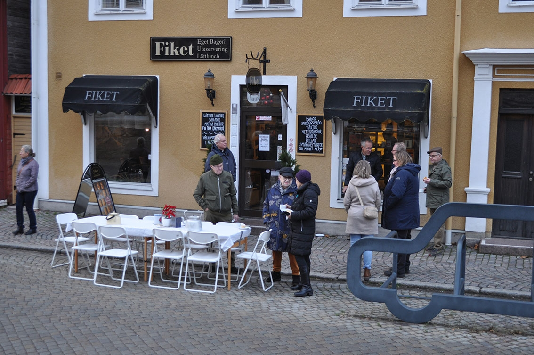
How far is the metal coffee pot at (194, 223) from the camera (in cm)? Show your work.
Endpoints: (185, 223), (201, 223)
Real size ≈ 22.0 cm
Apparent size = 201 - 185 = 16 px
Focal length ≈ 600 px
Depth = focal length · real size / apparent size = 600 · 22.0 / 16 = 825.0 cm
